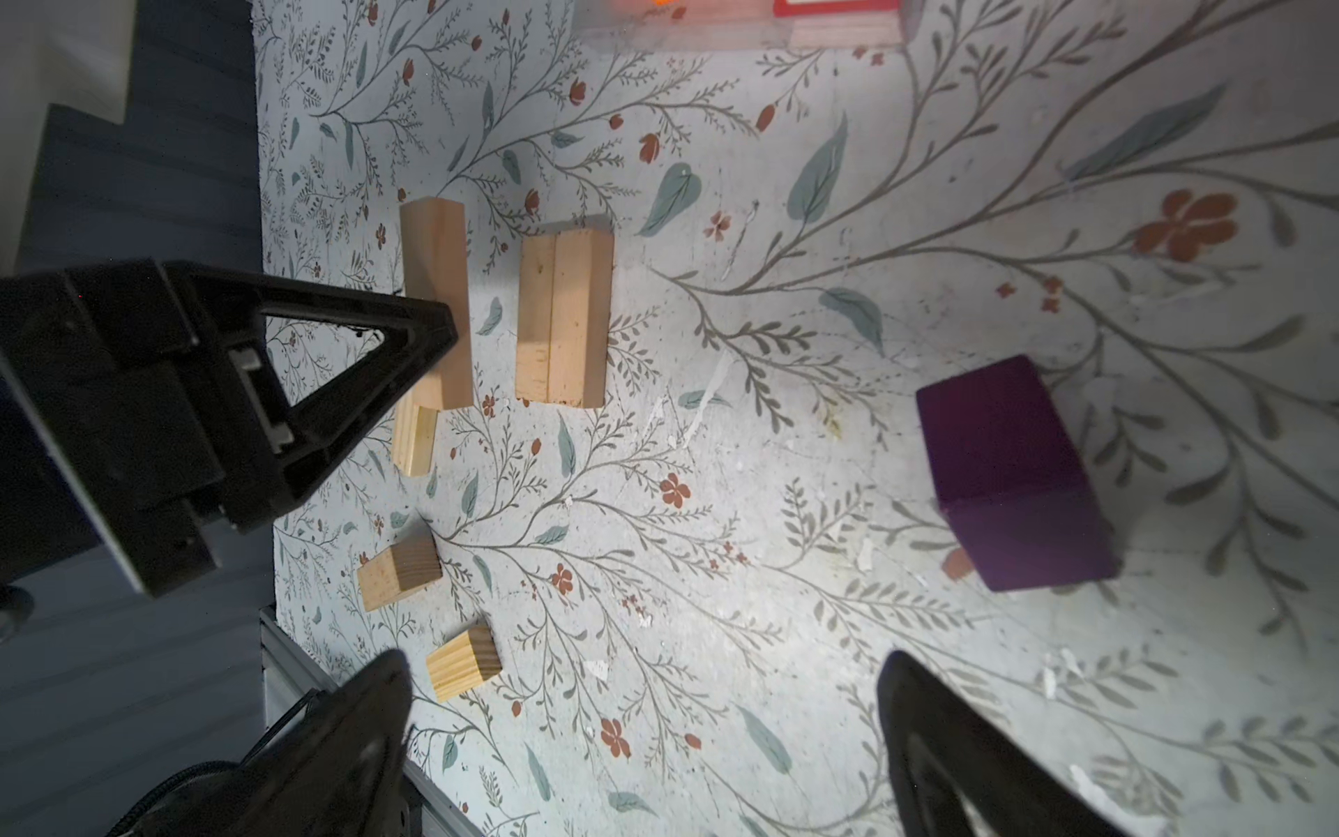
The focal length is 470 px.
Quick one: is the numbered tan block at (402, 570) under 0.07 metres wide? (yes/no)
yes
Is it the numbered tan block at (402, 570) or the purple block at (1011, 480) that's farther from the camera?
the numbered tan block
